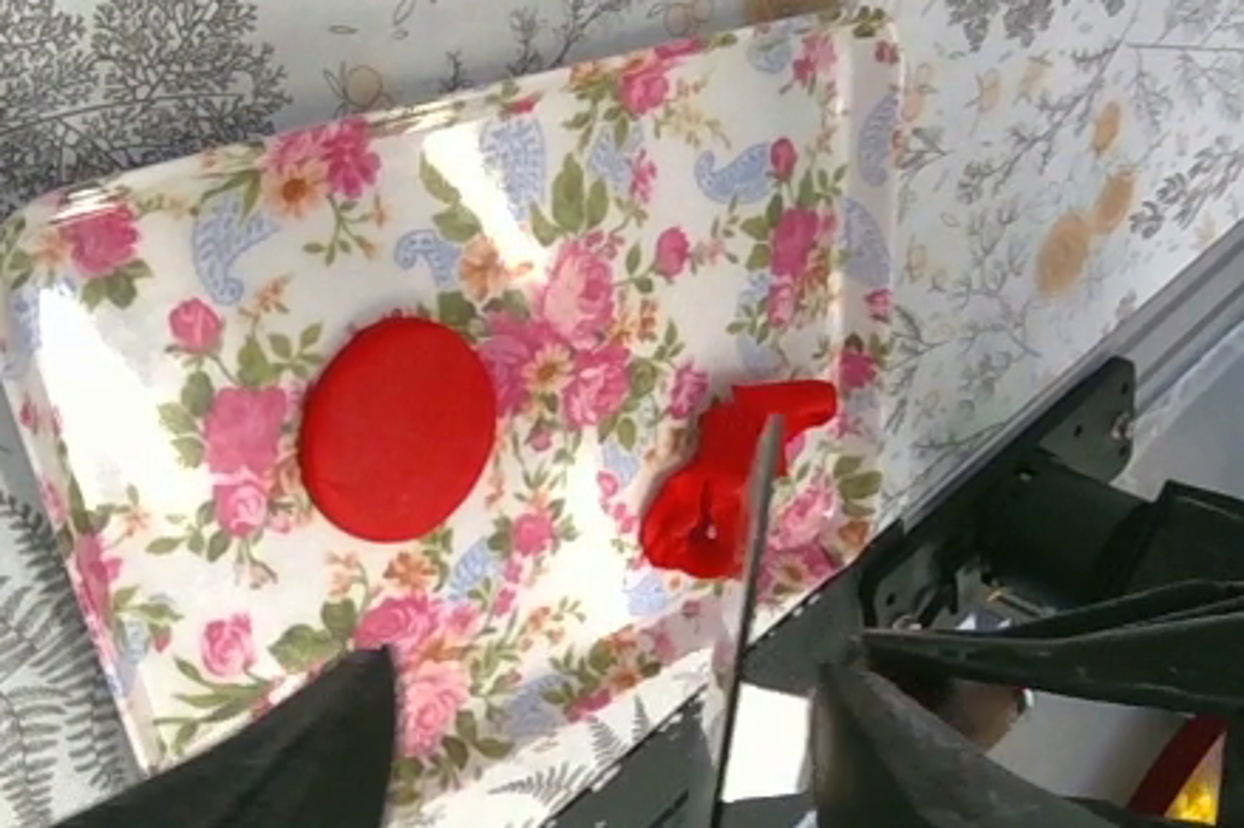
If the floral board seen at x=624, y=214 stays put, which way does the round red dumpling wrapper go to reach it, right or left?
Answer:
right
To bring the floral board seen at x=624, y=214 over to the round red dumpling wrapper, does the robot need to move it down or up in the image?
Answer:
down
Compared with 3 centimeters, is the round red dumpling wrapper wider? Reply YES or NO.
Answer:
YES
